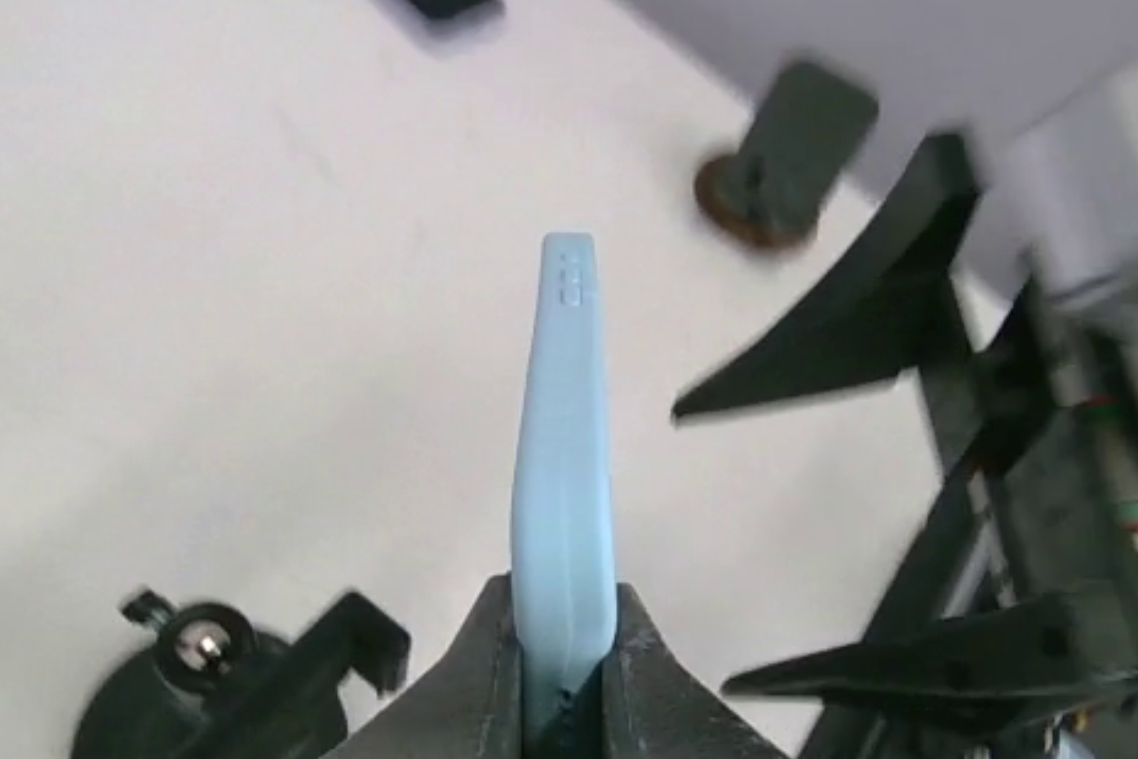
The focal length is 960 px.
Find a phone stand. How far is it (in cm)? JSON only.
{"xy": [759, 192], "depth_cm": 61.5}
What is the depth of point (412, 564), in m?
0.47
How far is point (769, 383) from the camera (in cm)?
30.1
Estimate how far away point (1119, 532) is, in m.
0.20
